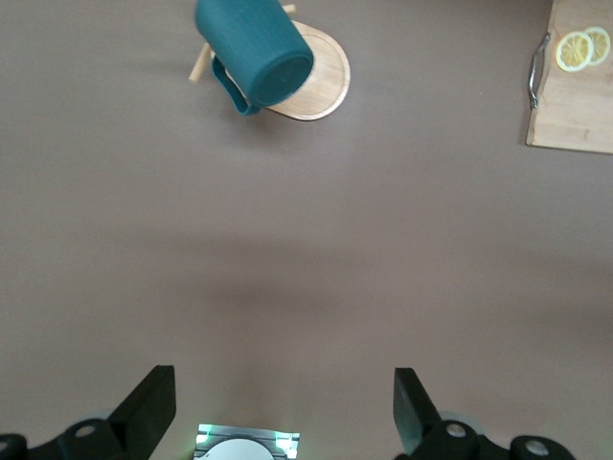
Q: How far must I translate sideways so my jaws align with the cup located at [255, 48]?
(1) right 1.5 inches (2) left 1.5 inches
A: (2) left 1.5 inches
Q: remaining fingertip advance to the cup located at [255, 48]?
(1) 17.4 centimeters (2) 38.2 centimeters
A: (1) 17.4 centimeters
